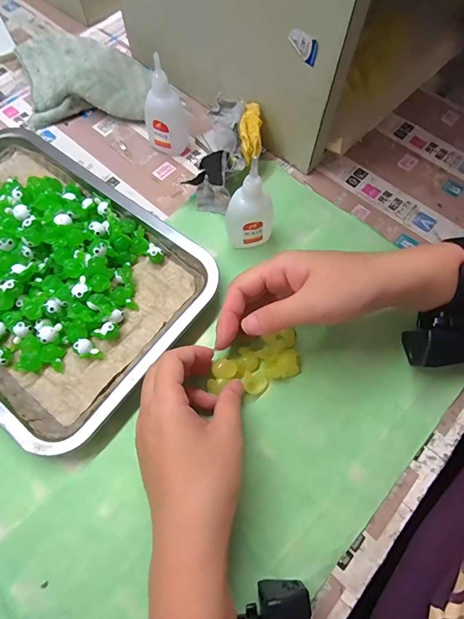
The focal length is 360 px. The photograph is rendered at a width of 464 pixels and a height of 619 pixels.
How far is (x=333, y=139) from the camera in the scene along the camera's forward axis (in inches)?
14.69

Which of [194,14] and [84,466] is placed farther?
[194,14]

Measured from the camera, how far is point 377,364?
0.305 metres

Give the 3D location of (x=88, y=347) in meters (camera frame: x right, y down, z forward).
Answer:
(-0.120, 0.031, 0.297)

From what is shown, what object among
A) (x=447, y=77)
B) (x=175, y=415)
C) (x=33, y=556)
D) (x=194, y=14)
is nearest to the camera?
(x=175, y=415)

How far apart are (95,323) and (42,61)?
36.4 centimetres

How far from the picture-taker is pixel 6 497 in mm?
266

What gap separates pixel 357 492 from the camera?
0.868ft

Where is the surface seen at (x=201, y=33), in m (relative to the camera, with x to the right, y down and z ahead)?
(-0.032, -0.289, 0.374)

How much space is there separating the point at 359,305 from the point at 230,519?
0.505 feet

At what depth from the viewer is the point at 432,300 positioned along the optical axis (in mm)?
261

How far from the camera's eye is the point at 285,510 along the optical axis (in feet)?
0.858

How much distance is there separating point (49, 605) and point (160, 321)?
0.701ft

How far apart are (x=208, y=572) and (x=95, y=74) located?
0.479m

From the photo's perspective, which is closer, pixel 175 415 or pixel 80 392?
pixel 175 415

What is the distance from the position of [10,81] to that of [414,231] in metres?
0.505

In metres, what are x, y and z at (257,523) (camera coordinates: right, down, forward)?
(0.019, 0.155, 0.259)

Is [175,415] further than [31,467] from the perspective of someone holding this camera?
No

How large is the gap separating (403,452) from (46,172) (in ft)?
1.426

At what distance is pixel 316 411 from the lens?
28.9cm

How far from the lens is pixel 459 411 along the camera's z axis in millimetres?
288

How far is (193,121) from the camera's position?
0.420m

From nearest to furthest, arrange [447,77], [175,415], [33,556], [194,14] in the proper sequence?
[175,415]
[33,556]
[194,14]
[447,77]
